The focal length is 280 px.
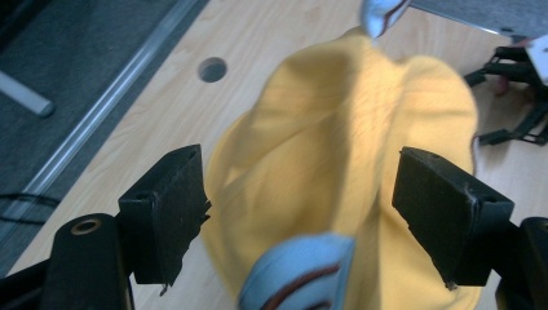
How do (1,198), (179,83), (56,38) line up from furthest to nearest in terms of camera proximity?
(56,38) → (1,198) → (179,83)

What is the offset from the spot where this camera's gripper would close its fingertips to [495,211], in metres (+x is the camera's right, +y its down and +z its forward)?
(0.042, 0.005, -0.049)

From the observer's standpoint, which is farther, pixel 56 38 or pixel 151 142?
pixel 56 38

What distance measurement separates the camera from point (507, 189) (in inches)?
14.20

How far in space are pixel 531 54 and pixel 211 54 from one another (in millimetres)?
426

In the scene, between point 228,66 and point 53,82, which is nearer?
point 228,66

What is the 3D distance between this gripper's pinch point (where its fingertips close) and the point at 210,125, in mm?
336

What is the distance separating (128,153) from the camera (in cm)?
42.5

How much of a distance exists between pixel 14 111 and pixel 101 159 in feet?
3.873

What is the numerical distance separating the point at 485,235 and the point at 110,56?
1.510 meters

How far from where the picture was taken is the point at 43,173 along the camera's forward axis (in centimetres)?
110.2

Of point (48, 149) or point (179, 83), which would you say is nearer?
point (179, 83)

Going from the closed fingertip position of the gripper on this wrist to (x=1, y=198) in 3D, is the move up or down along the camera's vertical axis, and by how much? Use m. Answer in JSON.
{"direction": "down", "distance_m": 0.159}

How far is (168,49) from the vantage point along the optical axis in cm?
124.7

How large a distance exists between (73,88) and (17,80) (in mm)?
285

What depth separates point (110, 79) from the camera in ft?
4.008

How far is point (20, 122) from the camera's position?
1.189 m

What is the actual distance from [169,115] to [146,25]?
43.71 inches

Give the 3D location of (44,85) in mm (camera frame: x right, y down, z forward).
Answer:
(-1025, -310, 1242)

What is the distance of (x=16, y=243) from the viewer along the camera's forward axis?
1.023 m

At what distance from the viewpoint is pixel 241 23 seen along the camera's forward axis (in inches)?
19.17

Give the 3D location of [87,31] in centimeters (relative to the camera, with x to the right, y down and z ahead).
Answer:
(-89.1, -59.0, 132.6)

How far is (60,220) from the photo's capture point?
40.0 cm

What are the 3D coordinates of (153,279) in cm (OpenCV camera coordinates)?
(-3.1, 3.2, 7.1)

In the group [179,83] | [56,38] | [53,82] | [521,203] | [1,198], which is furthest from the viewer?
[56,38]

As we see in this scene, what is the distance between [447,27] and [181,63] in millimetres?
438

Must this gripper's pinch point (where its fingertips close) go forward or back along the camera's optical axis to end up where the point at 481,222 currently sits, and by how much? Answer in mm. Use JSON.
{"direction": "back", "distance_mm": 48}
